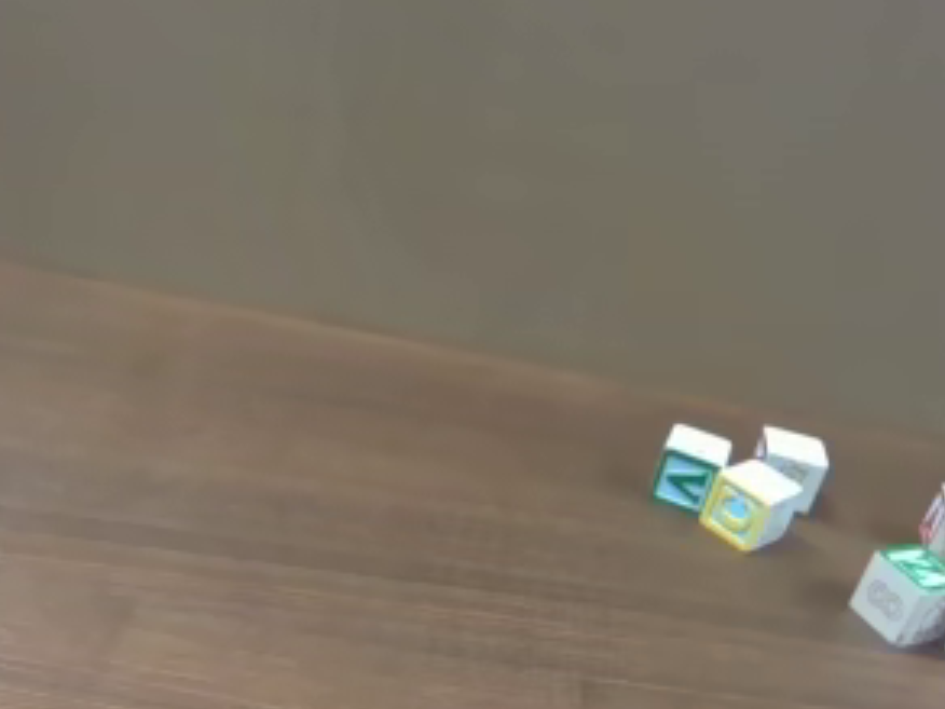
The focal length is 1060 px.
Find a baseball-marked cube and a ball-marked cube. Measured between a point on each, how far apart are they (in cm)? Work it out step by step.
Baseball-marked cube: at (914, 587), depth ≈ 43.8 cm
Ball-marked cube: at (749, 509), depth ≈ 48.6 cm
Gap across the image ≈ 6.3 cm
Depth gap = 48.6 - 43.8 = 4.8 cm
Distance = √(gap across the image² + depth gap²) = √(6.3² + 4.8²) = 7.9 cm
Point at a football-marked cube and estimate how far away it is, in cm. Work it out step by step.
Position in the image: (697, 448)
Edge pixels: (674, 507), (704, 432)
Apparent span = √((704 - 674)² + (507 - 432)²) = 81 px
Physical span ≈ 4.0 cm
Distance from the camera = focal length · physical span / apparent span = 1060 · 4.0 / 81 = 52.3 cm
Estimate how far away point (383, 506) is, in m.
0.466
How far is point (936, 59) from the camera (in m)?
0.545
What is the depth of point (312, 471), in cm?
47.9
